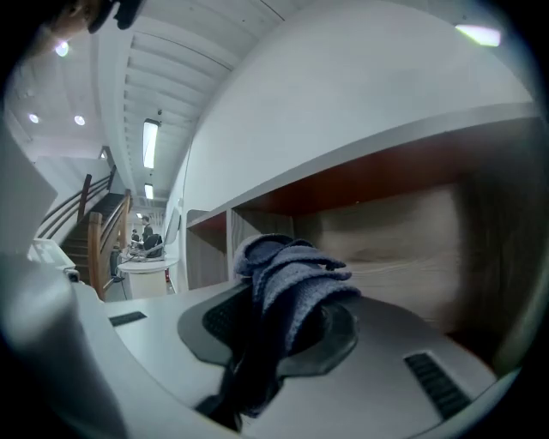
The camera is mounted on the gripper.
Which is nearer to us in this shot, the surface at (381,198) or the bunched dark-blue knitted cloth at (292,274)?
The bunched dark-blue knitted cloth at (292,274)

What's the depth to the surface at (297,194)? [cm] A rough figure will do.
13 cm

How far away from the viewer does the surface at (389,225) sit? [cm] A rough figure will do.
14 cm

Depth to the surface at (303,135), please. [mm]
255 mm

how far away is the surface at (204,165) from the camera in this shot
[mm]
767 mm

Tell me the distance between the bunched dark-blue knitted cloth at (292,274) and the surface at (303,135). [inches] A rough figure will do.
11 in

